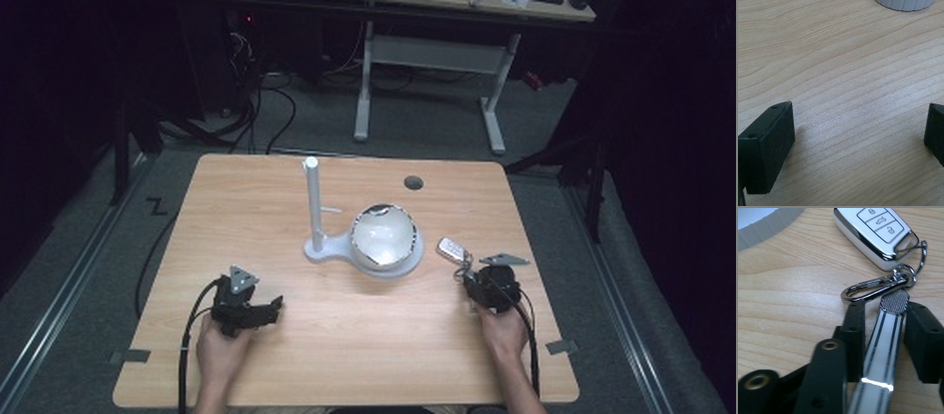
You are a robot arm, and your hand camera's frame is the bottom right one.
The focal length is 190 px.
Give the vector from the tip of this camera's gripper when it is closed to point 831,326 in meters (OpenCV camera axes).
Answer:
(-0.032, 0.003, 0.006)

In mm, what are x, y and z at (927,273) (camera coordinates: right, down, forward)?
(60, -26, 123)

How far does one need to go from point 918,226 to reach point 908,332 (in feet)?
0.329

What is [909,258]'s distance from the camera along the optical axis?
129 mm

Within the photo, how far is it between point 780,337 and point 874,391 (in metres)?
0.069

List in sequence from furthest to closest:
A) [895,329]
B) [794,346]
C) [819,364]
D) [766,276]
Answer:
[766,276] > [794,346] > [895,329] > [819,364]

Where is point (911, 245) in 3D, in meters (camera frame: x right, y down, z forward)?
(0.048, -0.045, 0.121)

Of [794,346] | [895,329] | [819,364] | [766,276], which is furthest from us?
[766,276]

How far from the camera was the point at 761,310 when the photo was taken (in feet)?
0.411

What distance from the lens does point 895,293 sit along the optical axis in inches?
3.94

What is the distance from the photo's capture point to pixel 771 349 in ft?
0.375

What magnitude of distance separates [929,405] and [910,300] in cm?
6.0

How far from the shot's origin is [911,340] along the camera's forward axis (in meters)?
0.082

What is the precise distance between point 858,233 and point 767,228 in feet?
0.222

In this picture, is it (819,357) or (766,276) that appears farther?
(766,276)

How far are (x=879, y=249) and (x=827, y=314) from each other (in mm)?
53

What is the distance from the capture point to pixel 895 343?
0.081m

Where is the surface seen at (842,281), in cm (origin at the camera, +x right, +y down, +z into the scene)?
(0.1, -2.0, 12.8)

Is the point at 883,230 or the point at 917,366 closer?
the point at 917,366

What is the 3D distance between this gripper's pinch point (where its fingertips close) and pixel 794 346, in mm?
55

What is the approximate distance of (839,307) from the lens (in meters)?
0.120

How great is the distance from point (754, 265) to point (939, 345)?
130mm

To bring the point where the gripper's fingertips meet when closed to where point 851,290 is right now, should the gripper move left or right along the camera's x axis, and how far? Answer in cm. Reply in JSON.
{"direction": "left", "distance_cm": 1.9}

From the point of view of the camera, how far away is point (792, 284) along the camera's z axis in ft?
0.428

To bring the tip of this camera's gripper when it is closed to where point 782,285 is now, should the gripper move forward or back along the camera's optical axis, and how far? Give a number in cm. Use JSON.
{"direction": "forward", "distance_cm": 2.2}

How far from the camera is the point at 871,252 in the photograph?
122 millimetres

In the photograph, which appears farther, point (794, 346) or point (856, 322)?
point (794, 346)
